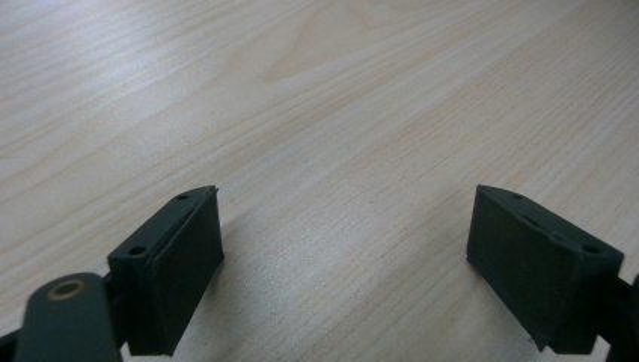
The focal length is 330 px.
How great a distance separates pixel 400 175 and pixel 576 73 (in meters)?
0.104

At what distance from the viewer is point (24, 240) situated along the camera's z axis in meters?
0.106

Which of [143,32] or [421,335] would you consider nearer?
[421,335]

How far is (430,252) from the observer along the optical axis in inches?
4.20

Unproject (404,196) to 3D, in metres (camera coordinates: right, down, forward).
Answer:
(0.030, 0.005, 0.116)

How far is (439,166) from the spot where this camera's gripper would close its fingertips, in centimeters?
3.9

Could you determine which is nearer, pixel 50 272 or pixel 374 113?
pixel 50 272

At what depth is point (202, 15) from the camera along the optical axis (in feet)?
0.535

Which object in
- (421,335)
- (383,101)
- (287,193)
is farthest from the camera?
(383,101)

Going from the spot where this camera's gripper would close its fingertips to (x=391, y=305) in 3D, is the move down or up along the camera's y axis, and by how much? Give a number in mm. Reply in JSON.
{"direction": "down", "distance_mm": 30}

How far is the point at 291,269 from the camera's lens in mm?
103

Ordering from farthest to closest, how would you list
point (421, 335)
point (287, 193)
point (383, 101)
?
point (383, 101), point (287, 193), point (421, 335)

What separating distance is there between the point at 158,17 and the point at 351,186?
132 mm

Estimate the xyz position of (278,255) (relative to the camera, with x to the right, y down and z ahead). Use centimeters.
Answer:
(-1.3, 2.4, 10.5)

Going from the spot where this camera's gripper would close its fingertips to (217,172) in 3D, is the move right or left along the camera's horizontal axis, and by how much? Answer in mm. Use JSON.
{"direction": "left", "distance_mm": 47}

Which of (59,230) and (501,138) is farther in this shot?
(501,138)

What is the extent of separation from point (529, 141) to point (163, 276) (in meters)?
0.136

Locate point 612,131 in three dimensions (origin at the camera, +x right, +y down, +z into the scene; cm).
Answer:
(12.0, -2.0, 13.3)

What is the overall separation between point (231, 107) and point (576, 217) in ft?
0.443

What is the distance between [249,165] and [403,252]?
0.062 m

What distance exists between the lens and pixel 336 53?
0.151 metres

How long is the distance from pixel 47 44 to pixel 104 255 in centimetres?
11.5

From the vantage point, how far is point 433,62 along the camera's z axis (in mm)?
150

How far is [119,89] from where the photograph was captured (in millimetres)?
138

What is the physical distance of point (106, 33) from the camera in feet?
0.509

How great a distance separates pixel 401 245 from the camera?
0.353 ft

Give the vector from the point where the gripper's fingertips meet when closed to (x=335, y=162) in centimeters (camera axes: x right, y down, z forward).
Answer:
(-0.4, -1.5, 0.9)
